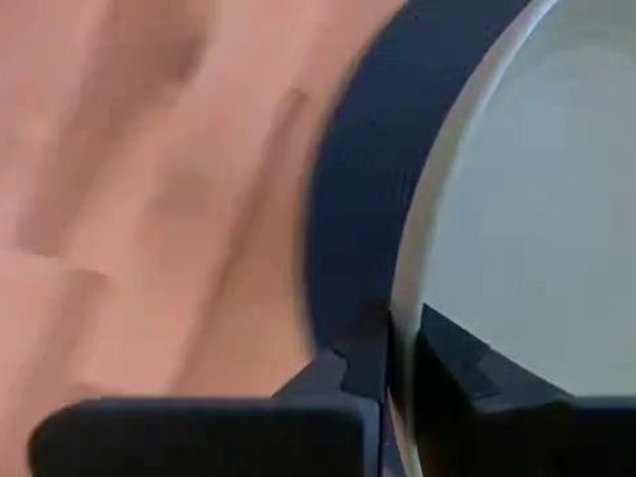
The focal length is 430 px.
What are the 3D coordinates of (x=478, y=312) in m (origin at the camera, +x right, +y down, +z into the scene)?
(0.047, 0.022, 0.121)

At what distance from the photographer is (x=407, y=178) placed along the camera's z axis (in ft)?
0.768

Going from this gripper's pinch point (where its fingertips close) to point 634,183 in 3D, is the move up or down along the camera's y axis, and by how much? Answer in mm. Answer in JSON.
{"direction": "up", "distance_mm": 40}

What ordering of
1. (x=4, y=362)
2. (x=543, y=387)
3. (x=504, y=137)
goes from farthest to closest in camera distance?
(x=4, y=362) > (x=504, y=137) > (x=543, y=387)

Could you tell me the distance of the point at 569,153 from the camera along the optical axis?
0.127 m

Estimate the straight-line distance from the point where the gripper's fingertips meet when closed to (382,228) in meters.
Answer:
0.130

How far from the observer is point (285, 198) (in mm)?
228

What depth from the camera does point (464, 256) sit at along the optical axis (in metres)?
0.116

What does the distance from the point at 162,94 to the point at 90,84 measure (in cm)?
3.1

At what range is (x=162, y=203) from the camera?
0.706ft

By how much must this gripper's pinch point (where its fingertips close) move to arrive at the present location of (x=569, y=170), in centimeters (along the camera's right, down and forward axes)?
(5.9, -4.2, 2.1)

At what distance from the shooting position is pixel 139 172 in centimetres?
21.3

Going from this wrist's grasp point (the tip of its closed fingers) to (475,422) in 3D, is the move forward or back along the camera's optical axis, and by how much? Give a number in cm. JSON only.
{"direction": "back", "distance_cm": 5.5}

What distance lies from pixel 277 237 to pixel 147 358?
0.289 feet

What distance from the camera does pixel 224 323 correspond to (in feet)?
0.746

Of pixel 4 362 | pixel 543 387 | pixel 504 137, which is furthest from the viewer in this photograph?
pixel 4 362

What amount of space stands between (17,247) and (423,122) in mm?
209

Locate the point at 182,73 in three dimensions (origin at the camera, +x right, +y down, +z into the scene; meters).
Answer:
(-0.065, -0.080, 0.215)

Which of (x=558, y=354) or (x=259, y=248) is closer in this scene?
(x=558, y=354)

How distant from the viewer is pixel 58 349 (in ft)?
0.708

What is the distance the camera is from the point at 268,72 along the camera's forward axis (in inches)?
8.74

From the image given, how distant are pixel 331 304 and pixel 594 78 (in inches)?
6.21

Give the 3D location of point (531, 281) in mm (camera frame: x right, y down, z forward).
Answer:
(68, 14, 130)

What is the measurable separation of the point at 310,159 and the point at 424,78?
78 millimetres

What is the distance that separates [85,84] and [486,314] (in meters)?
0.202

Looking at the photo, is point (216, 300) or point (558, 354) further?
point (216, 300)

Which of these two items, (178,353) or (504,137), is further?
(178,353)
